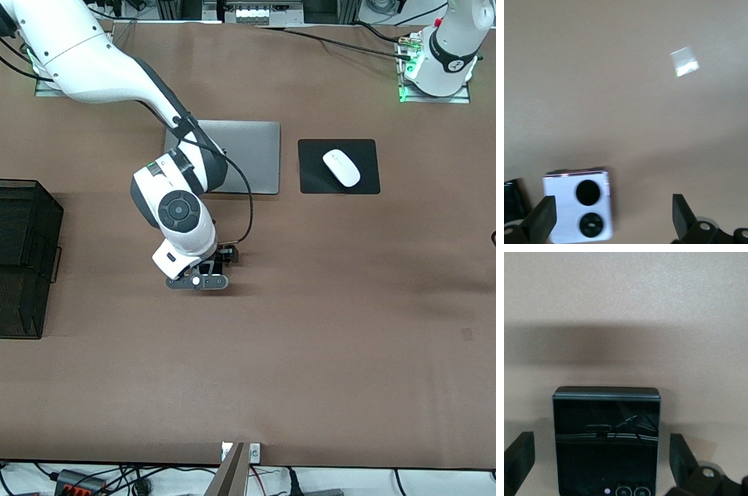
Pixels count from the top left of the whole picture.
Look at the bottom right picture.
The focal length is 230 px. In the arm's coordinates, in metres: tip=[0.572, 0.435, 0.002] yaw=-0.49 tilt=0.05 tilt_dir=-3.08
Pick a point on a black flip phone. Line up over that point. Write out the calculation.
Black flip phone: at (605, 439)
Going straight down, the gripper lands at: (603, 437)
Error right in the picture ≈ 0.003 m
Error up in the picture ≈ 0.005 m
Picture right, in the arm's axes = (cos(yaw), sin(yaw)) = (cos(-0.49), sin(-0.49)) = (0.882, -0.471)
Picture up, in the arm's axes = (-sin(yaw), cos(yaw)) = (0.471, 0.882)
Move = error right × picture right + error up × picture up = 0.003 × (0.882, -0.471) + 0.005 × (0.471, 0.882) = (0.005, 0.003) m
Target = tip + move = (0.572, 0.435) + (0.005, 0.003) = (0.577, 0.438) m
Distance to move = √(0.005² + 0.003²) = 0.006 m
Lined up before moving (within 0.02 m)? 0.006 < 0.02, so yes
